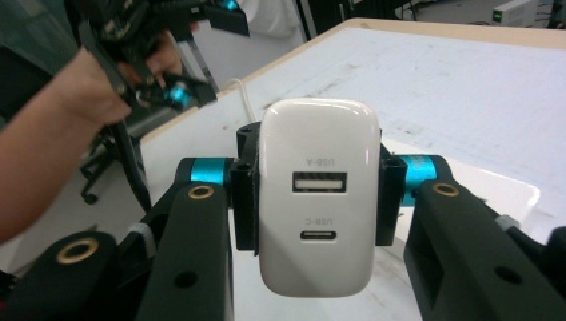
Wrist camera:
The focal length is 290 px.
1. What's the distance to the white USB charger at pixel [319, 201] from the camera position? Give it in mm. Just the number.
76
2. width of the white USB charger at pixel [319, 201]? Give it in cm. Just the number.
3.1
